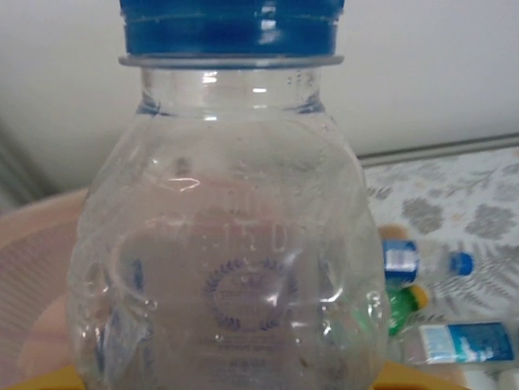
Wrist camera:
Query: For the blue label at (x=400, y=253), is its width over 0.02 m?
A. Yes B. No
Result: A
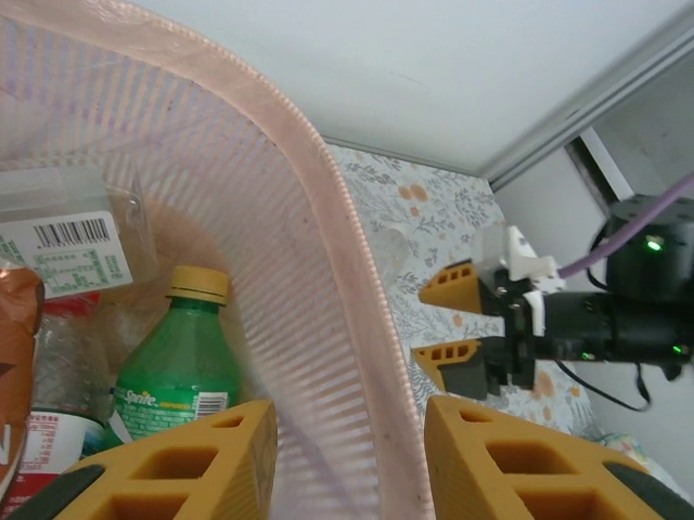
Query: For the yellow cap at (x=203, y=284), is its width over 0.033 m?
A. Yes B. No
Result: B
